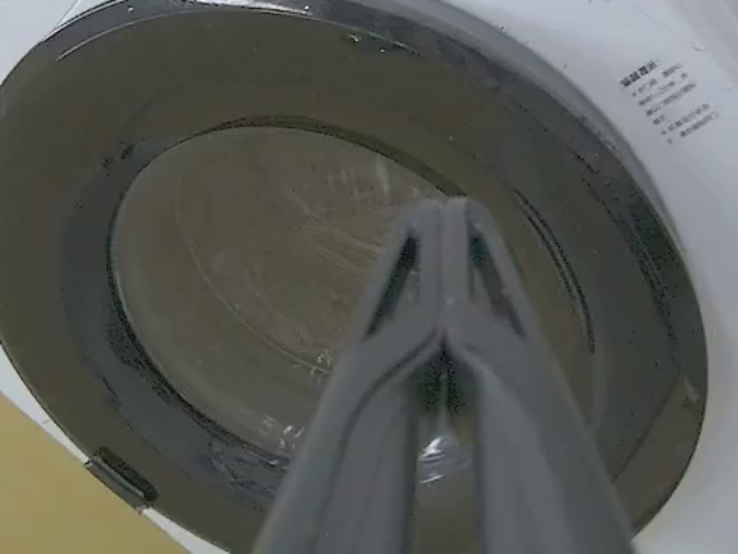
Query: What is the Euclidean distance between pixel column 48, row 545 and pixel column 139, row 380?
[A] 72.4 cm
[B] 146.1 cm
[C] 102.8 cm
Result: [A]
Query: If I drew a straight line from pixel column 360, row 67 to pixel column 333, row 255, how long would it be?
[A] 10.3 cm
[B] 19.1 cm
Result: [B]
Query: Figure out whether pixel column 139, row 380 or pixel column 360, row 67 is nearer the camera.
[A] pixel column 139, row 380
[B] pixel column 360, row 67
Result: [B]
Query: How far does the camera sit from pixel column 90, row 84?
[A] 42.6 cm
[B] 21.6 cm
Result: [A]
